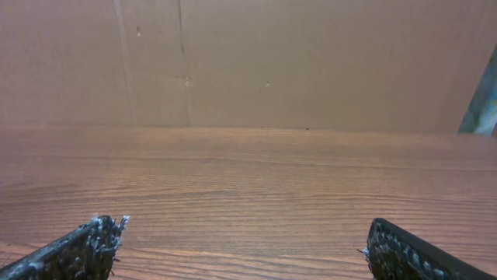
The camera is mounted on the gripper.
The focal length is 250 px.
distance from camera to the point at (209,104)? Use a full sentence. Seen from the camera, the point at (209,104) lies at a depth of 613 millimeters.
Can you tell me which is farther away, the brown wall seen at (248,63) or the point at (227,197)? Use a full sentence. Of the brown wall seen at (248,63) and the point at (227,197), the one with the larger depth is the brown wall seen at (248,63).
How far away does the point at (479,28) sit from the point where this was shot? Use a full sentence. From the viewpoint of this photo, the point at (479,28) is 504 millimeters away.
